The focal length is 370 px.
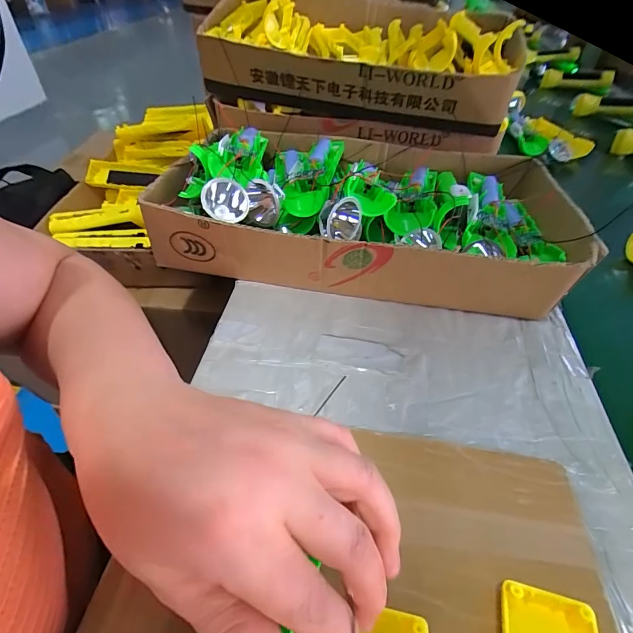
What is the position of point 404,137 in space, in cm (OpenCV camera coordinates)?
(12.2, -24.9, 51.4)

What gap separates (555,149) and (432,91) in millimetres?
329

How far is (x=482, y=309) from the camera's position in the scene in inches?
14.30

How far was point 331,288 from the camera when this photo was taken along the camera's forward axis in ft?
1.233

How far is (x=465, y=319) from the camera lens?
14.46 inches

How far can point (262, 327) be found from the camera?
34.5 centimetres

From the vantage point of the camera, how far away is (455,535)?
22.7 centimetres

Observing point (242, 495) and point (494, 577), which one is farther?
point (494, 577)

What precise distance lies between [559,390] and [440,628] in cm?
20.7

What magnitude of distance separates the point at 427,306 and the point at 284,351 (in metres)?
0.154

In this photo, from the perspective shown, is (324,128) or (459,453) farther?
(324,128)

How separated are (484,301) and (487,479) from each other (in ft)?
0.546

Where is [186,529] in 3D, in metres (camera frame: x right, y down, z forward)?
(-0.045, 0.074, 0.128)

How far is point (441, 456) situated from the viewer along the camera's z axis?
0.260 m

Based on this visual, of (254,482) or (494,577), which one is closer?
(254,482)

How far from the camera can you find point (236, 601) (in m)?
0.141

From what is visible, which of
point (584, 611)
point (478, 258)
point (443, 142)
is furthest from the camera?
point (443, 142)

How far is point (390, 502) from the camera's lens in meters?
0.172

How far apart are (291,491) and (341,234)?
25.1 centimetres

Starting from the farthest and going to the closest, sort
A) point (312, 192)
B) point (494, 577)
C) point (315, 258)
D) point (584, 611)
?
1. point (312, 192)
2. point (315, 258)
3. point (494, 577)
4. point (584, 611)

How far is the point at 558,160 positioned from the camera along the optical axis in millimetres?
634

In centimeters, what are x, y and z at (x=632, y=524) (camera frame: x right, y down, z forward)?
(20.6, 13.6, 24.1)
